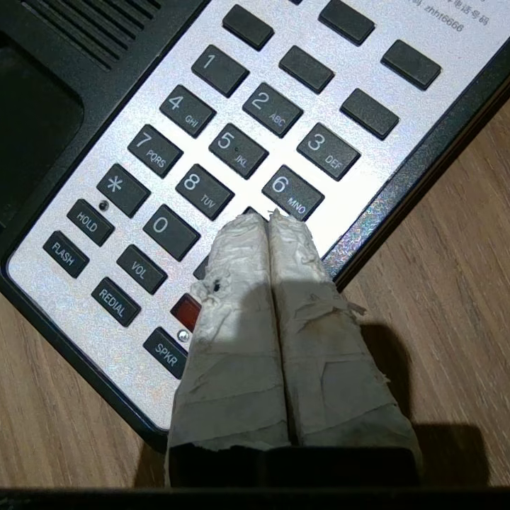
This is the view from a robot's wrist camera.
Reading the photo row by row from the top, which of the keys located at <224, 152> or the red key located at <185, 310> would you reach first?
Answer:
The keys.
Suppose the image is a map with north at the top. Is the red key located at <185, 310> north of the keys located at <224, 152>?
Answer:
No.
